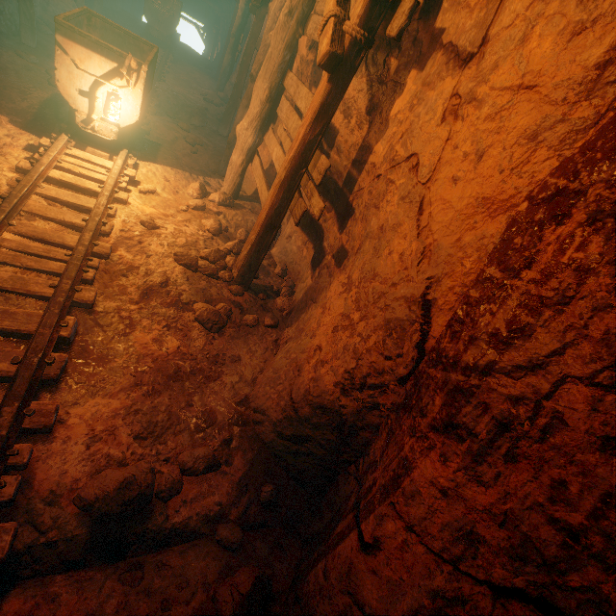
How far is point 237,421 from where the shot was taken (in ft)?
9.12

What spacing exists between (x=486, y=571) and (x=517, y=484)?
1.34 feet

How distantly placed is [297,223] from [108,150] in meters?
3.77

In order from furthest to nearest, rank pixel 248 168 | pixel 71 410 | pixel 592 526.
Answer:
pixel 248 168 > pixel 71 410 > pixel 592 526

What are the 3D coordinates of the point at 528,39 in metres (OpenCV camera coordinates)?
(1.20, -1.46, 1.68)

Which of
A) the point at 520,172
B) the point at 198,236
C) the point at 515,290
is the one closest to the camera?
the point at 515,290

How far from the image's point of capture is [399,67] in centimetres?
298

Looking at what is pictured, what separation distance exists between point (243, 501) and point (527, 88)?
3302 millimetres

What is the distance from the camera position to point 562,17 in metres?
1.54

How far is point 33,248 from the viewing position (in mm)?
3049

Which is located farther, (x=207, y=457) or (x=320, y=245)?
(x=320, y=245)

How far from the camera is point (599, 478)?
112 cm

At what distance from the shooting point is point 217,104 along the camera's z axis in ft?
32.1

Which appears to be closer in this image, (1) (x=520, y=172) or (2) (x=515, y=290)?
(2) (x=515, y=290)

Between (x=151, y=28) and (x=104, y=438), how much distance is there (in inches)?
531

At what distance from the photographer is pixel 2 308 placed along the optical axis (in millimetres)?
2516

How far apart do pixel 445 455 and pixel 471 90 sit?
7.41 ft

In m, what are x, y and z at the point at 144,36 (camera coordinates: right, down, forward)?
(-5.60, -9.34, 10.58)

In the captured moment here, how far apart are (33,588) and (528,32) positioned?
4.14 m

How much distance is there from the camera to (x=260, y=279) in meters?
4.73

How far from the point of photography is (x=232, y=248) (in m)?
4.75

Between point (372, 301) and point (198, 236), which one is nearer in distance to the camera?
point (372, 301)

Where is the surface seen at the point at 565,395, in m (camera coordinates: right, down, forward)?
(1.02, 0.35, 1.22)
